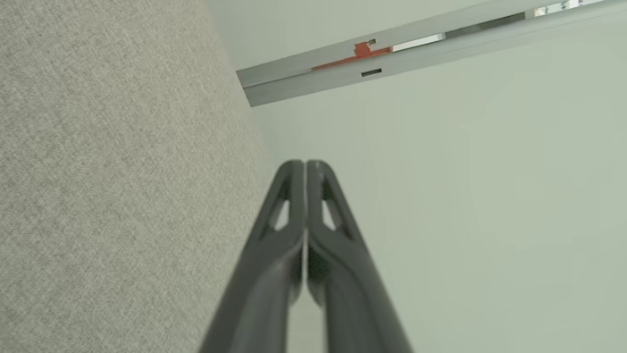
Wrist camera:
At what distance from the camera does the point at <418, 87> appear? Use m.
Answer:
roughly 0.761 metres
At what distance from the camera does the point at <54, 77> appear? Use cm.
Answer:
roughly 19.7 centimetres
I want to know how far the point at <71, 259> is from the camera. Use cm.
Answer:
roughly 19.3 centimetres
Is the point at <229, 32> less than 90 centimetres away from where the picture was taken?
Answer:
yes
